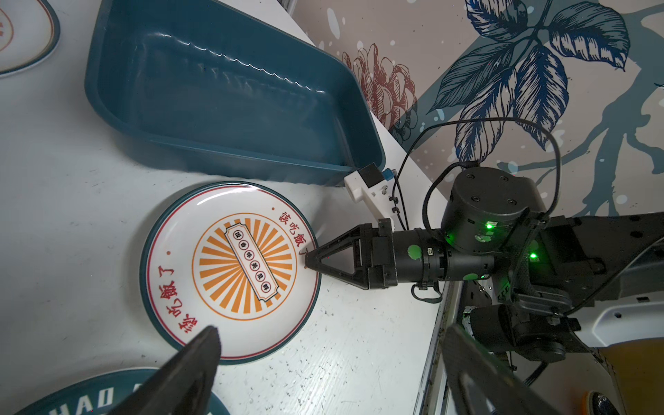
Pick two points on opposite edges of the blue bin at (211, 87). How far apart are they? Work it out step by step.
Physical size ≈ 35.7 cm
Edges: (86, 70), (367, 107)
Apparent size = √((367 - 86)² + (107 - 70)²) = 283 px
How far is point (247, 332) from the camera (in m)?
0.235
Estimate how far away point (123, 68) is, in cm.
25.7
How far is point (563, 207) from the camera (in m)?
0.514
